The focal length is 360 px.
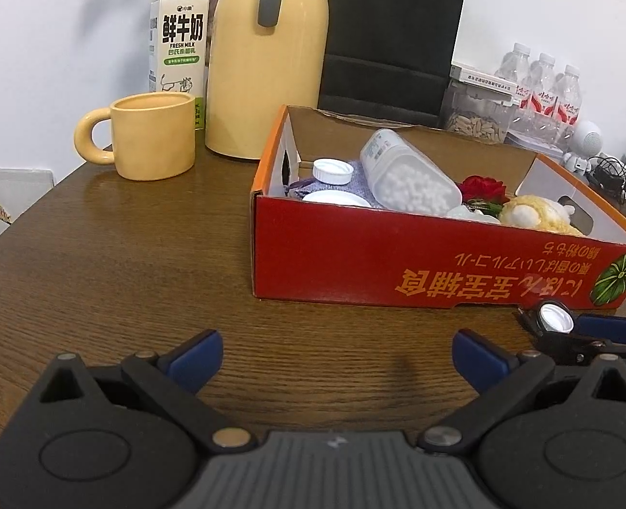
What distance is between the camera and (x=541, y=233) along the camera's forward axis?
0.627 ft

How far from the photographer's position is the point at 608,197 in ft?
1.817

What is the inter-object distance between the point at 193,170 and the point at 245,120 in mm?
80

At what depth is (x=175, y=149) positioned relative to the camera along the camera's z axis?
13.46 inches

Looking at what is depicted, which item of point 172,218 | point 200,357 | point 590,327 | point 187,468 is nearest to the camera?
point 187,468

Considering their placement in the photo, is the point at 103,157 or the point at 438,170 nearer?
the point at 438,170

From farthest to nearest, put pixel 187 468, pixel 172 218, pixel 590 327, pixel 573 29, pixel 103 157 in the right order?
pixel 573 29 > pixel 103 157 > pixel 172 218 > pixel 590 327 > pixel 187 468

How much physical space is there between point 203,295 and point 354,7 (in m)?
0.450

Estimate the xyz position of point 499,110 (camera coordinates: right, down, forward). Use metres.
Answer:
(0.283, -0.219, 0.466)

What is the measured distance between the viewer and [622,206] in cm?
52.9

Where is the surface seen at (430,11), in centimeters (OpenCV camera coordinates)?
(16.3, -34.9, 41.2)

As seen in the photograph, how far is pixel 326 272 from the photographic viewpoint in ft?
0.682

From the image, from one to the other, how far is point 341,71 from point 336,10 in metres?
0.095

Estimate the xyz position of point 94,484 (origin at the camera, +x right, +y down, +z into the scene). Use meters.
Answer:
(-0.036, 0.037, 0.042)

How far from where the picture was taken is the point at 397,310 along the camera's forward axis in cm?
22.6

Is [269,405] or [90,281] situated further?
[90,281]

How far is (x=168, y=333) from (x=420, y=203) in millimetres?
186

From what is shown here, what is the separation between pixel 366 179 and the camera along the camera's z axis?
0.272 m

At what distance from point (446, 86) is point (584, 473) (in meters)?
0.543

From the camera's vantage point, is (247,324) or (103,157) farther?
(103,157)

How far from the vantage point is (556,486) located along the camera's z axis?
1.52 inches

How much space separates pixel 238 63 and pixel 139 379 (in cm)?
35.8

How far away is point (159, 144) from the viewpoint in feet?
1.070
